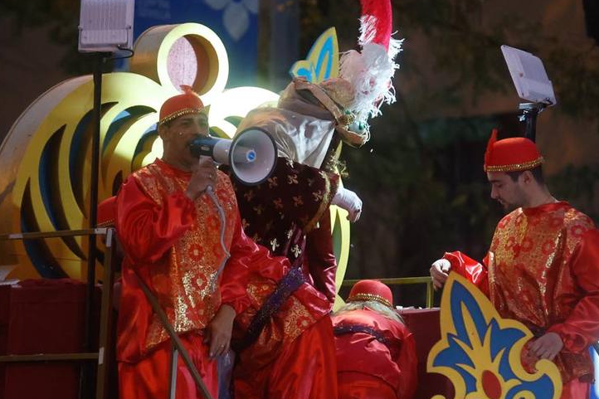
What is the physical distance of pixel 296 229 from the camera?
12.7 meters

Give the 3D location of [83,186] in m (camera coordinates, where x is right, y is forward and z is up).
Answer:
(-0.89, 13.57, 0.05)

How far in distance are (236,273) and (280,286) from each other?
259 millimetres

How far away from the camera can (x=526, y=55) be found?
13255mm

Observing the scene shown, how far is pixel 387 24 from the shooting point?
13.8 meters

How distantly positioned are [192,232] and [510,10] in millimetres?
15626

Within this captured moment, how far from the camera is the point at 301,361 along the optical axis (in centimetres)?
1229

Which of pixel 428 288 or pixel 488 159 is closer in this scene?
pixel 488 159

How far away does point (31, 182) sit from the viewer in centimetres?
1325

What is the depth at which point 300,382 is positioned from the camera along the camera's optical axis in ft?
40.2

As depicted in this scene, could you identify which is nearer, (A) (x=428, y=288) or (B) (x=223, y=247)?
(B) (x=223, y=247)

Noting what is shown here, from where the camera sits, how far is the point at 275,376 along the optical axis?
12360mm

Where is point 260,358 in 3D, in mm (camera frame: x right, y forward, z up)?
(-146, 12485, -604)

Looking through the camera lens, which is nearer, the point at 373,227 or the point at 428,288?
the point at 428,288

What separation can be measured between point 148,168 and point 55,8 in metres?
15.1

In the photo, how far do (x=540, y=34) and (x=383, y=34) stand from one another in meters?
12.7

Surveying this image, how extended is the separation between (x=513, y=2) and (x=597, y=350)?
14633 mm

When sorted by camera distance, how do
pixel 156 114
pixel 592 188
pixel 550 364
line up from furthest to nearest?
pixel 592 188 → pixel 156 114 → pixel 550 364

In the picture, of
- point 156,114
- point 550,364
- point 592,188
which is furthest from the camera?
point 592,188

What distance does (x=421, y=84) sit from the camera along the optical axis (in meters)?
27.3

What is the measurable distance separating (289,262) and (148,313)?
90 centimetres

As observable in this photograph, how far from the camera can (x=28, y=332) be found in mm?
12274

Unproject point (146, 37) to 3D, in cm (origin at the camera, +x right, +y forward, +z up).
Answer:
(-68, 1452, 72)
